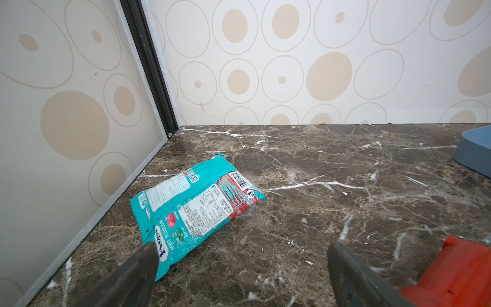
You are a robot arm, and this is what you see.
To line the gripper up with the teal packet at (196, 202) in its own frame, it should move 6.3 centimeters to the left and 7.3 centimeters down.
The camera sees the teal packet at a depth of 23.4 centimeters.
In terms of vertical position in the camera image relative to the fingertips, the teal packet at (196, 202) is further up.
